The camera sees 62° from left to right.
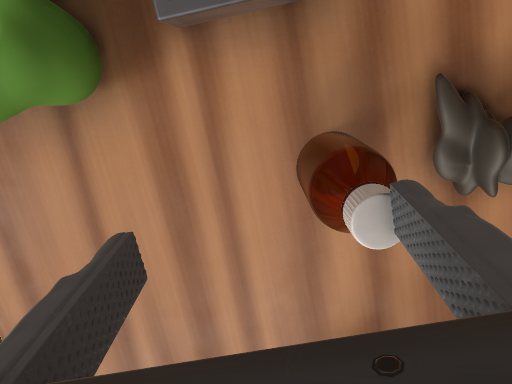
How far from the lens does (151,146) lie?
0.285 m

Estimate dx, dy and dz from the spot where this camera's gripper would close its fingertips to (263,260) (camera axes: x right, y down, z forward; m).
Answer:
(0.002, 0.032, 0.124)

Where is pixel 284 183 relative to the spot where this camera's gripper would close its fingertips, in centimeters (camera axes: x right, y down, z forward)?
(1.6, -2.3, 10.7)

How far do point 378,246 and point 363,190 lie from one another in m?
0.025

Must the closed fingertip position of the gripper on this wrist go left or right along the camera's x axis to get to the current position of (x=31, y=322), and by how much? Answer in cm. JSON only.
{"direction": "left", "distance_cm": 6.8}

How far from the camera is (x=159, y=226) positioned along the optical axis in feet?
0.991

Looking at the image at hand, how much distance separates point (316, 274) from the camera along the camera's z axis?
311 mm

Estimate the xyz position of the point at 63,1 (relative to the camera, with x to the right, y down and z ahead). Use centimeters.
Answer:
(-11.7, -11.6, 26.0)

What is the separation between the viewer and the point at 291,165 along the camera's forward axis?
288 mm

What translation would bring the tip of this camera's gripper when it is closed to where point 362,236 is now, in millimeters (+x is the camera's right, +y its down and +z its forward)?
(42, 1, -2)

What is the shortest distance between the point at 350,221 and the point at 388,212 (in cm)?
1.6

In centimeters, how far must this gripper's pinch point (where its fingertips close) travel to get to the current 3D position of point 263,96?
12.0

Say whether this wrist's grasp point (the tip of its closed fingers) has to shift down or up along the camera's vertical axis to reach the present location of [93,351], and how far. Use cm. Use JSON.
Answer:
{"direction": "down", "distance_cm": 3.3}

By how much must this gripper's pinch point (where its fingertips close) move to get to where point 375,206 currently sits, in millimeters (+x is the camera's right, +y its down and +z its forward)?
(47, -12, -6)

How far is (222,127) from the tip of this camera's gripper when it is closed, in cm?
11.6

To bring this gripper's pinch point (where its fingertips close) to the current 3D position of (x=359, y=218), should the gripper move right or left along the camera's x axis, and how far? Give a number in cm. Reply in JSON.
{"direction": "right", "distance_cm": 4.1}

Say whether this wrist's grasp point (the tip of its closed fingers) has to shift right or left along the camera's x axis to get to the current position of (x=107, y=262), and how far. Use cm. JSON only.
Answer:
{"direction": "left", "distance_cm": 5.8}

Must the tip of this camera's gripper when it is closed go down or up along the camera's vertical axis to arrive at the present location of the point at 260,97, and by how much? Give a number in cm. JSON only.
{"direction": "up", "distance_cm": 7.9}

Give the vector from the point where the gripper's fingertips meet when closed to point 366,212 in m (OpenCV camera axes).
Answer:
(0.043, -0.009, -0.005)
